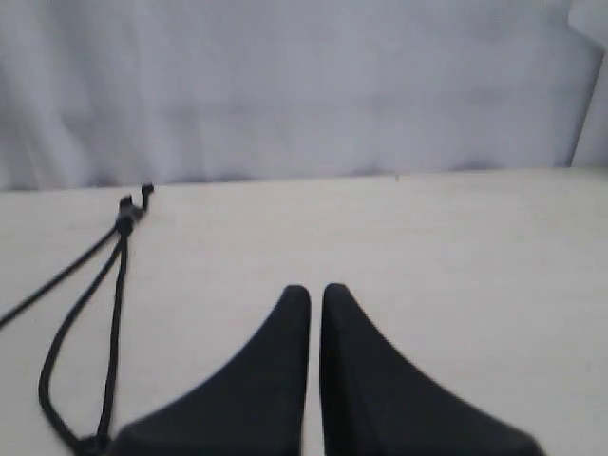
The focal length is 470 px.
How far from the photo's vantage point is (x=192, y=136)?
0.707 m

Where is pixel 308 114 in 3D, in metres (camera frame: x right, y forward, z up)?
(0.008, 0.694, 0.140)

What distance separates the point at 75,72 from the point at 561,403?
68.2 centimetres

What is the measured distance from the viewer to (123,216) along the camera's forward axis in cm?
61.5

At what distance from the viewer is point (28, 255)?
57.0cm

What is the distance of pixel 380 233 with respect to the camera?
585 millimetres

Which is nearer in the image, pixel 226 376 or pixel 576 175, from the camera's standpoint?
pixel 226 376

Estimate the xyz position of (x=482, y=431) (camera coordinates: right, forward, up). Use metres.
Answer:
(0.021, 0.057, -0.027)

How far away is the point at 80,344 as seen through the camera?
43.0 cm

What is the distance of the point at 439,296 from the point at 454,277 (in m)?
0.040

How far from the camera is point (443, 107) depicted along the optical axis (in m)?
0.694

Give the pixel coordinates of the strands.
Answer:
(115, 314)

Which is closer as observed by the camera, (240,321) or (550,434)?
(550,434)

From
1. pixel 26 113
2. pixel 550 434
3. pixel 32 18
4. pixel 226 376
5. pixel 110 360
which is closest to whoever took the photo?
pixel 226 376

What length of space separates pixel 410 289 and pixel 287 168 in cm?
32.1

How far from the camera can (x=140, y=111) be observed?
2.255 feet

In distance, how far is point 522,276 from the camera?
0.497 metres

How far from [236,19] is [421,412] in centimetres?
63.6
